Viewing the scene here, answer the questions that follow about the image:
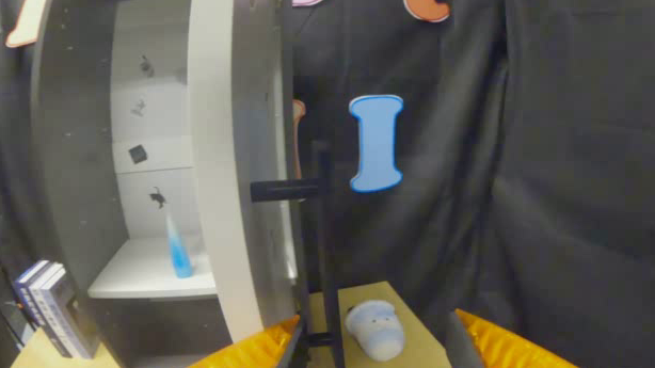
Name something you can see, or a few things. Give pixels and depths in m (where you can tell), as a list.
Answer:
- long black bar handle [325,248]
- slim blue bottle [177,250]: 0.563 m
- tall pale grey cabinet door [230,138]

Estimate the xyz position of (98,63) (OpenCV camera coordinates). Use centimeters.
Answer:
(-51.6, -29.6, 60.4)

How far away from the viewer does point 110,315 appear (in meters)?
0.531

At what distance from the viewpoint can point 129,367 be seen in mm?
525

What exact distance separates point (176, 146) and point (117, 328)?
47.7 cm

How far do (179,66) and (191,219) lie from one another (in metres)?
0.414

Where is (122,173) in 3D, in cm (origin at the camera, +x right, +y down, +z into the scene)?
(-49.8, -2.9, 74.0)

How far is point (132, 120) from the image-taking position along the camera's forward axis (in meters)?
0.726

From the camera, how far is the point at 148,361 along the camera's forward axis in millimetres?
581

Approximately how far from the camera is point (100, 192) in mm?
626

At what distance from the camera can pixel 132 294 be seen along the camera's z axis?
50.4cm

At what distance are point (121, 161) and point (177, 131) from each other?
0.166 meters

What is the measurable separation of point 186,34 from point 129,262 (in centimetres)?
59.0

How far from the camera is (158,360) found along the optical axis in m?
0.589

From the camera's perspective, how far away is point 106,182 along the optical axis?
66.2 centimetres
